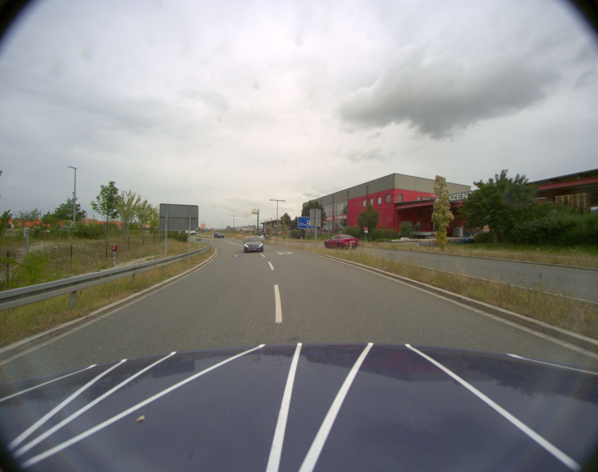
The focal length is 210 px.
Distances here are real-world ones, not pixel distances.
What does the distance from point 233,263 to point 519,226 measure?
72.0 ft

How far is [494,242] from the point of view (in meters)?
18.4

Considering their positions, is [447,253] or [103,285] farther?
[447,253]

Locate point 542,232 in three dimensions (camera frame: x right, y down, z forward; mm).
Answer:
(17657, -443, 15331)

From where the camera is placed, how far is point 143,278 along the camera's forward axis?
7625mm

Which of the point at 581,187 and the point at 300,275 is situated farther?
the point at 581,187

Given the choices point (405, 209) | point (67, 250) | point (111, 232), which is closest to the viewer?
point (67, 250)

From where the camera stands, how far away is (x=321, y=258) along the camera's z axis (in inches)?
537

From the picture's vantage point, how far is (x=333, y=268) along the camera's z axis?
987 centimetres

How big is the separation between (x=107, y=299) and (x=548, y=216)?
86.3ft

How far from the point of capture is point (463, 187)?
144ft

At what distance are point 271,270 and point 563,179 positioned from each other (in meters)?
29.3

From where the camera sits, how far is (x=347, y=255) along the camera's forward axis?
525 inches

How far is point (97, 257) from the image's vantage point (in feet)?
45.0

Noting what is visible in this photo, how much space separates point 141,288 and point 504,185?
24.6 metres

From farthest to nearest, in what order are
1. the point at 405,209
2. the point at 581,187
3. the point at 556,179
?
1. the point at 405,209
2. the point at 556,179
3. the point at 581,187

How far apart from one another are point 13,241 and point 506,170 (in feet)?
116

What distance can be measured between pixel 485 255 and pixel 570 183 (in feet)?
57.1

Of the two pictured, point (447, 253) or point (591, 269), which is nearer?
point (591, 269)

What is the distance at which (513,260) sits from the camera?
10006 mm

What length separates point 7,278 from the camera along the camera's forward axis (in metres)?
7.56

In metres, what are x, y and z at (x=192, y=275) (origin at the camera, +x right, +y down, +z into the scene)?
(-4.99, 1.73, 9.68)

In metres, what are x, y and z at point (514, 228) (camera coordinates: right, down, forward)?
(16.94, -0.80, 16.59)
